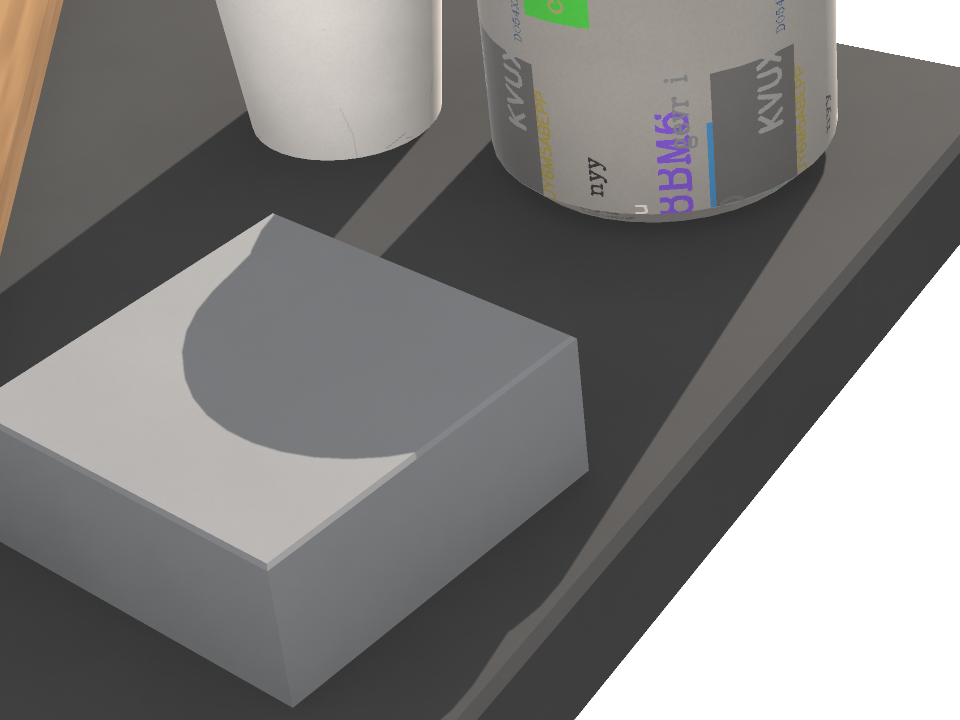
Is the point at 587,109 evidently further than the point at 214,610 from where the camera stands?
Yes

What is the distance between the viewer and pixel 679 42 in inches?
21.60

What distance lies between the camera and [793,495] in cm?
188.2

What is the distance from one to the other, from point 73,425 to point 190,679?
2.08 inches

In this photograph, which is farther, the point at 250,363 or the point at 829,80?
the point at 829,80

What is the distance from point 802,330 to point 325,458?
0.127 meters

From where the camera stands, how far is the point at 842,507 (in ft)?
6.121

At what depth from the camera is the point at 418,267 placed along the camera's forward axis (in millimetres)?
576

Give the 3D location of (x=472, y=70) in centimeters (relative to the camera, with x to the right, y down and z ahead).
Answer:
(-0.2, -7.3, 64.9)

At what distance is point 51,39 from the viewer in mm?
682

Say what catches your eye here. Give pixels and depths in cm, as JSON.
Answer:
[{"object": "box", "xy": [287, 450], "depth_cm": 46.8}]

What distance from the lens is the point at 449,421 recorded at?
1.543 ft

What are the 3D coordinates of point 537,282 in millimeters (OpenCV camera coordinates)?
(13, -17, 567)

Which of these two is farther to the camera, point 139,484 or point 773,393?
point 773,393

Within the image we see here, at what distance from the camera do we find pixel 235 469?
0.465 m

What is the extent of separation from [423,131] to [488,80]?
1.58 inches

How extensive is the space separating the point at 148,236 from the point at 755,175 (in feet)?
0.465

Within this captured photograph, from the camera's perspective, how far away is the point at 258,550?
0.445 m
